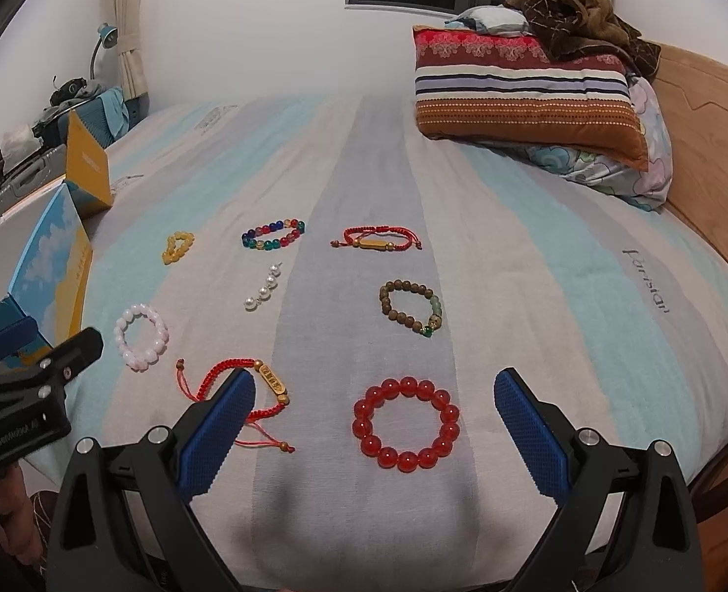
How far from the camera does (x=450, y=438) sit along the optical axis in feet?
0.61

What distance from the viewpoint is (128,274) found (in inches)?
11.23

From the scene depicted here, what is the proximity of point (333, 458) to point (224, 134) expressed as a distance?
89.7cm

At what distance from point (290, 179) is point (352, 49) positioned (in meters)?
0.87

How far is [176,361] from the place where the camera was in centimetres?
21.5

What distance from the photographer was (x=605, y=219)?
1.440 ft

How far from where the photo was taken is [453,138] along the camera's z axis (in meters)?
0.74

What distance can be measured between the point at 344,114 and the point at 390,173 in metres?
0.48

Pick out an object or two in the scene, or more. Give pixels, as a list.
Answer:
- red bead bracelet (405,423)

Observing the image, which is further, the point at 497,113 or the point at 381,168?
the point at 497,113

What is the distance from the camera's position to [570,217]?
16.88 inches

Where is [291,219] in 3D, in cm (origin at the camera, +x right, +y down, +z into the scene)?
(-9.2, -9.6, 37.0)

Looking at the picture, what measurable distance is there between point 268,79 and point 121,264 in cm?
107.7

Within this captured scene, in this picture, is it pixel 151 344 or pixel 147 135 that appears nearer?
pixel 151 344

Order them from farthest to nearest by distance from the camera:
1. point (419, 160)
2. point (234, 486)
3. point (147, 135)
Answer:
point (147, 135)
point (419, 160)
point (234, 486)

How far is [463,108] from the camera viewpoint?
0.65 metres

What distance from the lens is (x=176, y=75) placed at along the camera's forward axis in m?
0.89

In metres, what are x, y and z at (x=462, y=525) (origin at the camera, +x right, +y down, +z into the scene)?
(0.059, 0.143, 0.141)
